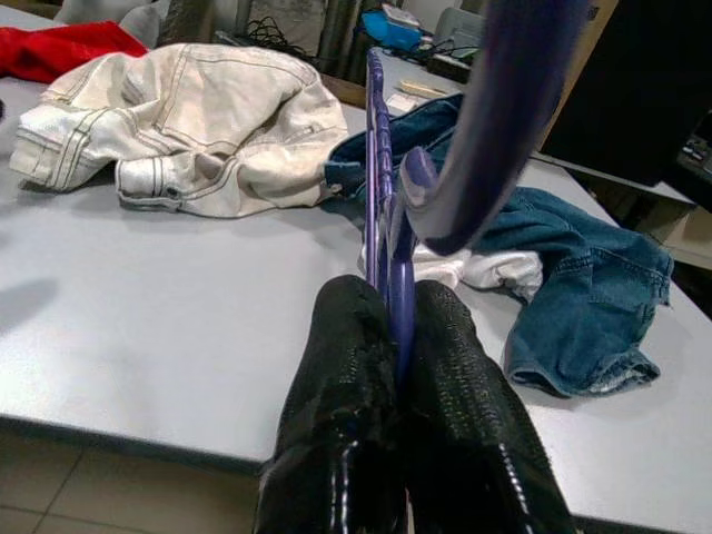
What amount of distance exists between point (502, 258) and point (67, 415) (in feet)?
1.091

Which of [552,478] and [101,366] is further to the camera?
[101,366]

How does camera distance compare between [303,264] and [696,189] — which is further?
[696,189]

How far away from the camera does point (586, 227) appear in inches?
18.66

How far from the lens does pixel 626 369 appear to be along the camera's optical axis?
35.2 cm

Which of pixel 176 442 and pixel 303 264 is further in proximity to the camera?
pixel 303 264

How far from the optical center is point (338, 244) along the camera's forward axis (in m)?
0.416

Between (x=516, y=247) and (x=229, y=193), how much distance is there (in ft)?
0.853

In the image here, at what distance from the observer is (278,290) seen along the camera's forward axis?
0.340 m

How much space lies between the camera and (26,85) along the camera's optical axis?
516 millimetres

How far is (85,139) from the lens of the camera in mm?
354

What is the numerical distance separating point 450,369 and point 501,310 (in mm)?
355

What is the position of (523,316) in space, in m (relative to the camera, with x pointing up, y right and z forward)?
(-0.045, 0.142, 0.379)

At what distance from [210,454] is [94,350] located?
3.56 inches

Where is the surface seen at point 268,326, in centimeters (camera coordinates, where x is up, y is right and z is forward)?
(-4.3, -5.8, 30.6)

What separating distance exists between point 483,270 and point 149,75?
0.361 meters

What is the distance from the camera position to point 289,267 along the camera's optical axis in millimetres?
366

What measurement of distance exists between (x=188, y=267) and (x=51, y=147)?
0.143 m

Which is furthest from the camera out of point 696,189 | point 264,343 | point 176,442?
point 696,189

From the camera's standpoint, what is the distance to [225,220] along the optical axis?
398 mm

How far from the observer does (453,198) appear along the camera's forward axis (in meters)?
0.055

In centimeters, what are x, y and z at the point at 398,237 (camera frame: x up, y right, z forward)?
(0.5, 0.8, 8.1)

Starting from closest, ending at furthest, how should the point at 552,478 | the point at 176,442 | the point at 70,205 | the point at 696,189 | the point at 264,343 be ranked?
1. the point at 552,478
2. the point at 176,442
3. the point at 264,343
4. the point at 70,205
5. the point at 696,189
